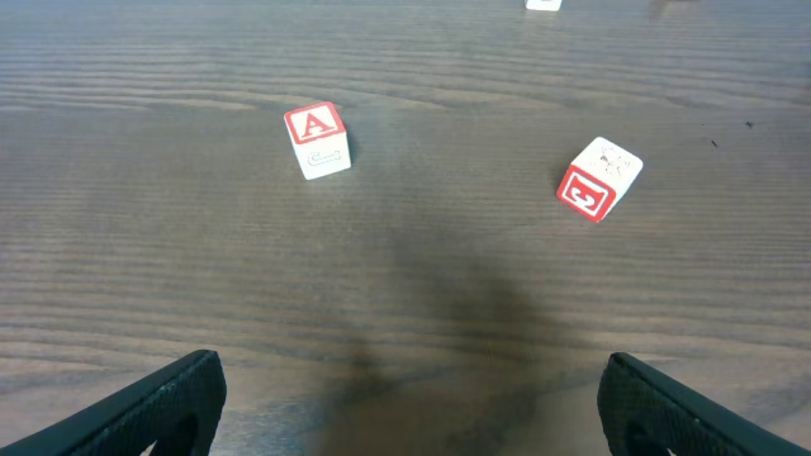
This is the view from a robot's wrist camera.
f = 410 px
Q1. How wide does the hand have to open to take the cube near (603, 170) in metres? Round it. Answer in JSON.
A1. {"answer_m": 0.03}

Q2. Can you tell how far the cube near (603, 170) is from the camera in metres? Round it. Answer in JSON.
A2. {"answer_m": 0.22}

